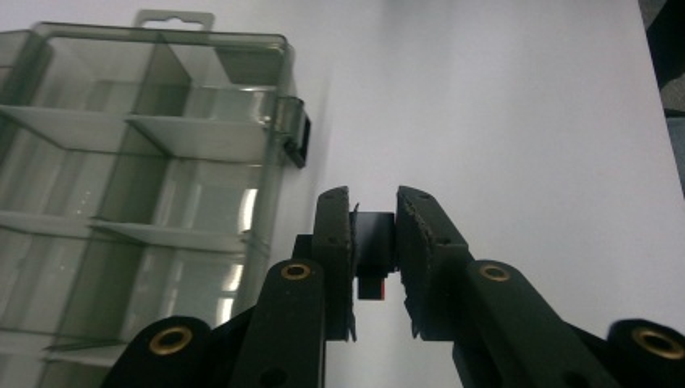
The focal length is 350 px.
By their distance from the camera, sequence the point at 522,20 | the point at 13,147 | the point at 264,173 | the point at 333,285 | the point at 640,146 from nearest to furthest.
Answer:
1. the point at 333,285
2. the point at 264,173
3. the point at 13,147
4. the point at 640,146
5. the point at 522,20

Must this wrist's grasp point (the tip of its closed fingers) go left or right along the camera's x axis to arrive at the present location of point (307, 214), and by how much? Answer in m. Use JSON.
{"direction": "left", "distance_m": 0.028}

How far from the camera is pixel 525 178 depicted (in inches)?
7.35

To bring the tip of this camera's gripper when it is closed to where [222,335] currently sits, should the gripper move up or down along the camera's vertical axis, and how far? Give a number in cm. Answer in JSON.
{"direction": "down", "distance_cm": 1.8}

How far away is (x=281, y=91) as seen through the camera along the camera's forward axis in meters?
0.16

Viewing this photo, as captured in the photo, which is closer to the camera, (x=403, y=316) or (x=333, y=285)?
(x=333, y=285)

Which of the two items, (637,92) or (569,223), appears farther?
(637,92)

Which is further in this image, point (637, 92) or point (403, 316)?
point (637, 92)

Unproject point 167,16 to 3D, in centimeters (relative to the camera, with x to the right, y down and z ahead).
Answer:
(-9.2, -9.3, 18.2)

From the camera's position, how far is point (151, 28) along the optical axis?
183 mm

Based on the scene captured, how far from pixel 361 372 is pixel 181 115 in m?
0.17

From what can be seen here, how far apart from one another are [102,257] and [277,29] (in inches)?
6.41

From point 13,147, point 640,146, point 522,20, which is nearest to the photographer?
point 13,147

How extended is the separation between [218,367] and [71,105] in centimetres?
21.4

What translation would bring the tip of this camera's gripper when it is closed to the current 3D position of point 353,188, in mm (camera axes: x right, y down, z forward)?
(-4, -11, 73)

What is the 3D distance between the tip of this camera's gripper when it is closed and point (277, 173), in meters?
0.07

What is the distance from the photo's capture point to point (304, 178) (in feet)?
0.62

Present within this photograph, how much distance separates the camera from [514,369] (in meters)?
0.05

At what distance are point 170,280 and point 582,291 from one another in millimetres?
200

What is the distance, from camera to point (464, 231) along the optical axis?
0.18 metres

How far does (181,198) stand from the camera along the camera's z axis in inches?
7.27

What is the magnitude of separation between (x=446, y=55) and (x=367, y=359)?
0.18m

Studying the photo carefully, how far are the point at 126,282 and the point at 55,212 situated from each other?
0.06 metres

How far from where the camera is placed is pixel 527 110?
20.0 centimetres

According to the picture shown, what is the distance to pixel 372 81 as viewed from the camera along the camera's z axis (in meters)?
0.21

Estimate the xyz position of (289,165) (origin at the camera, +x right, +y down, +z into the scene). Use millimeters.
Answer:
(-29, -15, 191)

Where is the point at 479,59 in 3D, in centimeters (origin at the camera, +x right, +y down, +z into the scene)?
(8.3, -8.2, 21.2)
